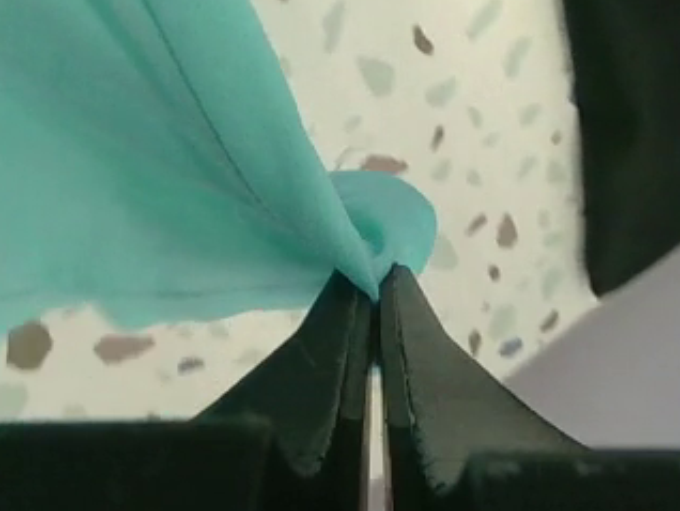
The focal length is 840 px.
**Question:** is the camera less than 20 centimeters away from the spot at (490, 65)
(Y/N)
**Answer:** N

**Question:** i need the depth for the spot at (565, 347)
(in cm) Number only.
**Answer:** 49.6

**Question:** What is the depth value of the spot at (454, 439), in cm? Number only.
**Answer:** 7.6

